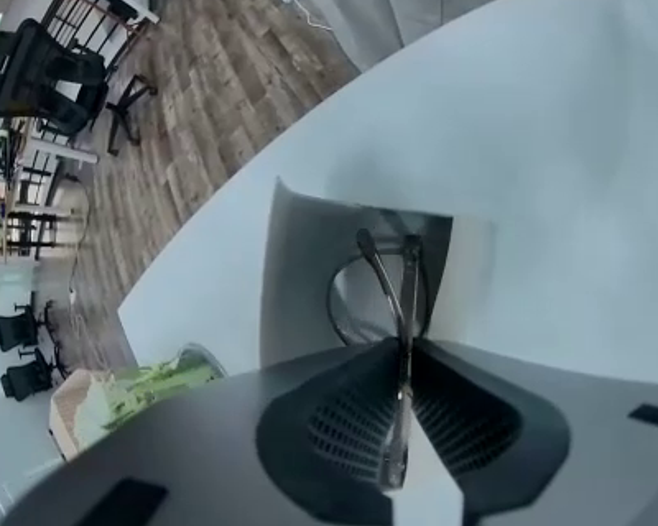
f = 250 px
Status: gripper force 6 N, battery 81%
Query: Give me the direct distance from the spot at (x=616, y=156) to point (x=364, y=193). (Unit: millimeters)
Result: 152 millimeters
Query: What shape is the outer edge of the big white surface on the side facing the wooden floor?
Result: It is a smooth, rounded curve.
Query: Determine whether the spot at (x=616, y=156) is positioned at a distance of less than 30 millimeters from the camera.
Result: No
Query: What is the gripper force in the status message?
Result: The gripper force is 6 N.
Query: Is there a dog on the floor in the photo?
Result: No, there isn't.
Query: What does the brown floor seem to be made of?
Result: Wood or wood-look planks.
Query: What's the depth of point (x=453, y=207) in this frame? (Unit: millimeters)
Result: 115 millimeters
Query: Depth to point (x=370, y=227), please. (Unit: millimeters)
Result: 138 millimeters
